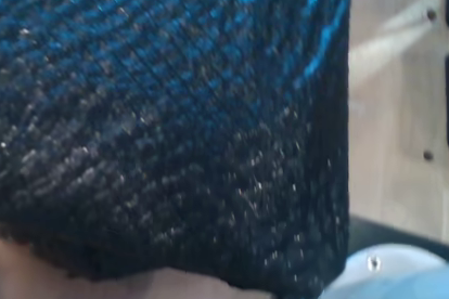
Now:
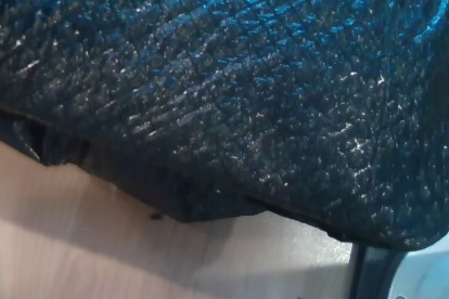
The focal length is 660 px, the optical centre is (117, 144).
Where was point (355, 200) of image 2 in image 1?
[245, 252]
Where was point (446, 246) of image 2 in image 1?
[360, 276]
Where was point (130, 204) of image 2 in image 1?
[46, 265]
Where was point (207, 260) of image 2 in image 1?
out of view
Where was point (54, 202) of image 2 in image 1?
out of view
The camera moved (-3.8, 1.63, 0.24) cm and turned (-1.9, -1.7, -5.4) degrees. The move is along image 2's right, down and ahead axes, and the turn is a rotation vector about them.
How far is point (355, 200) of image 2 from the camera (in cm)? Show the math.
Same point in image 1: (245, 252)
Lens distortion: small
With the camera's turn undone = (245, 252) rotated by (1.9, 1.7, 5.4) degrees = (255, 243)
Disparity in x = 255 - 355 = -100 px
Pixels from centre = 255 - 117 = 138 px
Depth = (focal length * move right - pixels from centre * move ahead) / disparity = (660 * (-3.8) - 138 * 0.24) / (-100) = (-2508 - 33.12) / (-100) = -2541.12 / (-100) = 25.4 cm
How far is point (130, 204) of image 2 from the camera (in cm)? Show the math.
Same point in image 1: (46, 265)
Lens distortion: small
With the camera's turn undone = (46, 265) rotated by (1.9, 1.7, 5.4) degrees = (56, 236)
Disparity in x = 56 - 130 = -74 px
Pixels from centre = 56 - 117 = -61 px
Depth = (focal length * move right - pixels from centre * move ahead) / disparity = (660 * (-3.8) - (-61) * 0.24) / (-74) = (-2508 - (-14.64)) / (-74) = -2493.36 / (-74) = 33.7 cm
